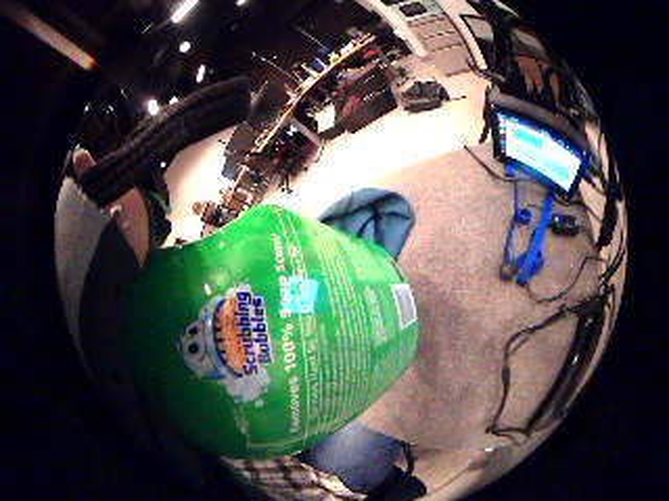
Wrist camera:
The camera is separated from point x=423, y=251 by 20 centimetres.
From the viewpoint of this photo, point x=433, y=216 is 20 centimetres away.
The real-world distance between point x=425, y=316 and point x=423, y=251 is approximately 9 centimetres.
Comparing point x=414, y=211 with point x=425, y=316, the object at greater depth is point x=414, y=211.
